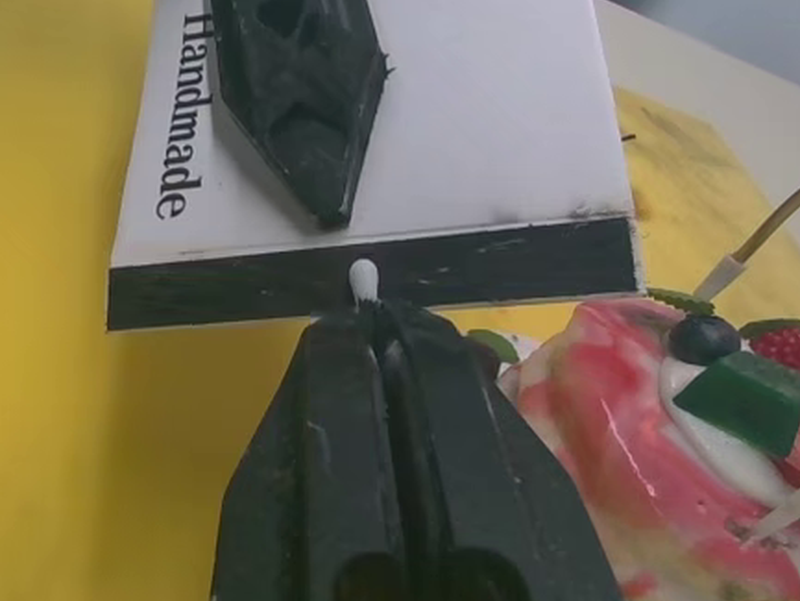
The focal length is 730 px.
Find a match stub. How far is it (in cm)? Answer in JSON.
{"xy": [492, 198], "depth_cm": 11.4}
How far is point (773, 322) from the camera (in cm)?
17.6
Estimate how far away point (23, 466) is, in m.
0.16
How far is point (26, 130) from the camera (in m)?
0.24
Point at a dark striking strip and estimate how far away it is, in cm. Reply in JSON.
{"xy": [588, 256], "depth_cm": 10.8}
